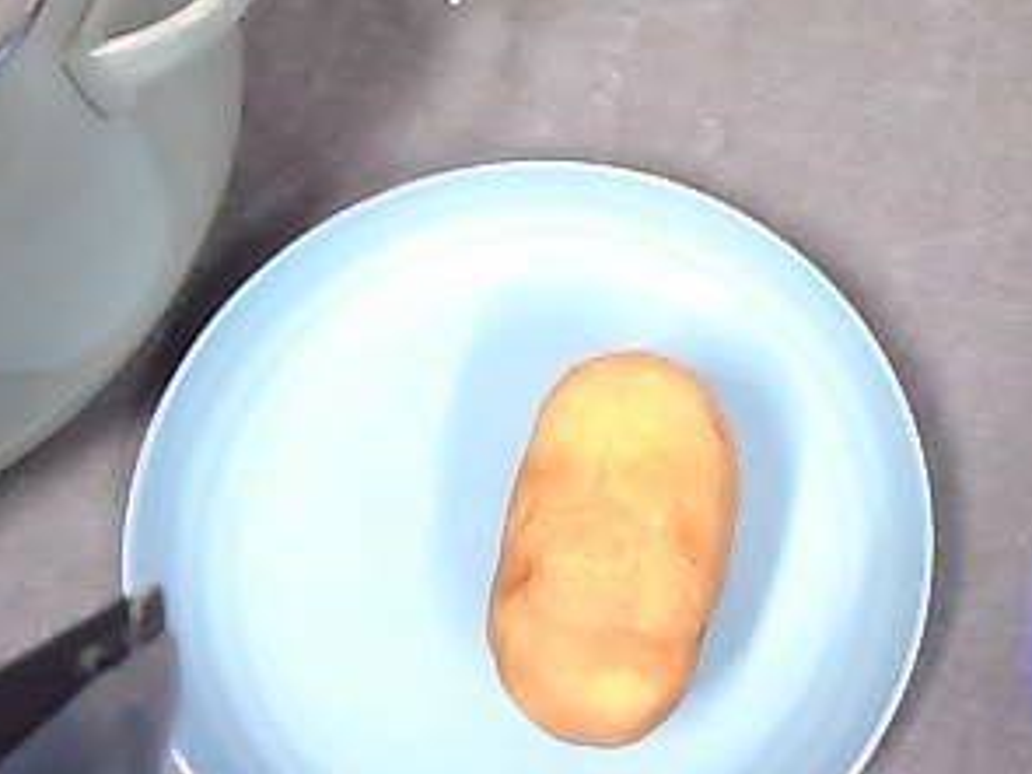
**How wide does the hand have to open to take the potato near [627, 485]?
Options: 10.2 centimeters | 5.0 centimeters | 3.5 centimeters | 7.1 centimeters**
5.0 centimeters

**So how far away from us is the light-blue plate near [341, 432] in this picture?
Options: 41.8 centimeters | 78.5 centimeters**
41.8 centimeters

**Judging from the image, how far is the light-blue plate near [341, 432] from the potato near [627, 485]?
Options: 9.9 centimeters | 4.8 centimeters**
9.9 centimeters

